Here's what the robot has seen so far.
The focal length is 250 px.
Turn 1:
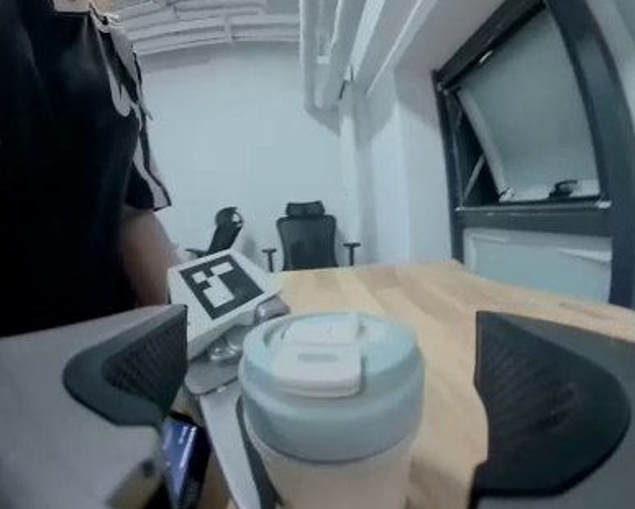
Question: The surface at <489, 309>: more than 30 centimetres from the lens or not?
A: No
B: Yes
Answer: B

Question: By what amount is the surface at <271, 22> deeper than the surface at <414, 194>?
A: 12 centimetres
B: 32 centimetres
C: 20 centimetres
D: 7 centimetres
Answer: B

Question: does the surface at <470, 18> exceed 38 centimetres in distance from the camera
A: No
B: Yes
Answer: B

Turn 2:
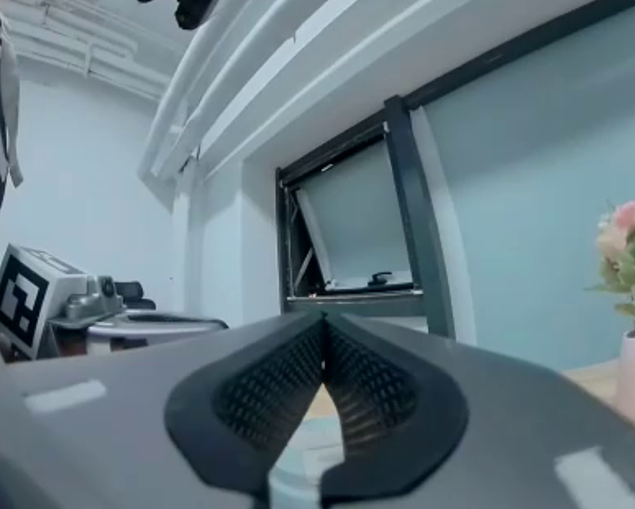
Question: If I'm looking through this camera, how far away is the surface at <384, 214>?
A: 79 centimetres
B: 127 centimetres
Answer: B

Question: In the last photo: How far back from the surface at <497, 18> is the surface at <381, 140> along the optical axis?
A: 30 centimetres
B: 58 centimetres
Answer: B

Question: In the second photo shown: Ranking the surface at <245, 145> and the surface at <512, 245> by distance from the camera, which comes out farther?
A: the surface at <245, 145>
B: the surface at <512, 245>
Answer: A

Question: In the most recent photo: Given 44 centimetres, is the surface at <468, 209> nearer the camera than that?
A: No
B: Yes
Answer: A

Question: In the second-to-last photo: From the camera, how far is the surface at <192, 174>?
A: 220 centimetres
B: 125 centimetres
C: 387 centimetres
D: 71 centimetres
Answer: A

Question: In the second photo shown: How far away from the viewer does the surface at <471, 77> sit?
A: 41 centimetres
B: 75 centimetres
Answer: B

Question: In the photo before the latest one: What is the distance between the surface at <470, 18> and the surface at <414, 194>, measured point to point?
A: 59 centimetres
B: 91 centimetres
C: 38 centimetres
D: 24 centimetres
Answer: B

